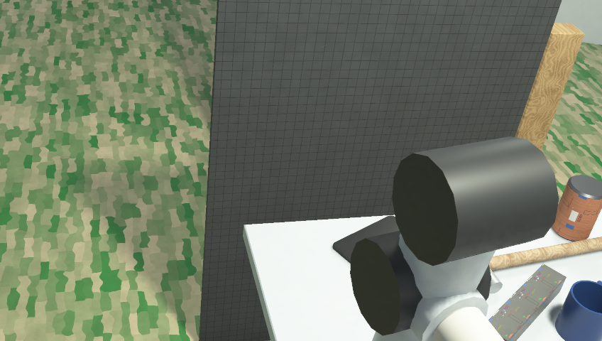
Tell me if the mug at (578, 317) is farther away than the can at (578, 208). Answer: No
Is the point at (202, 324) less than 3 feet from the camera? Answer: No
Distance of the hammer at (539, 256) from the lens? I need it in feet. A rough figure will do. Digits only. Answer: 4
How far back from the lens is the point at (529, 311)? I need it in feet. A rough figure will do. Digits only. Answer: 4
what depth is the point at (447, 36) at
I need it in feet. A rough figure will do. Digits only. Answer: 5
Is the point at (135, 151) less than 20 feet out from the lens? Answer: Yes
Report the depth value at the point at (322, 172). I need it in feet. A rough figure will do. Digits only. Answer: 6
